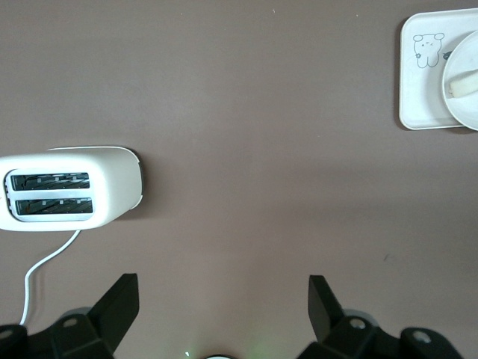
In the photo, the cream toaster @ [67, 188] is found to the left of the gripper.
In the gripper's forward direction, the gap from the tips to the cream toaster @ [67, 188] measures 334 millimetres.
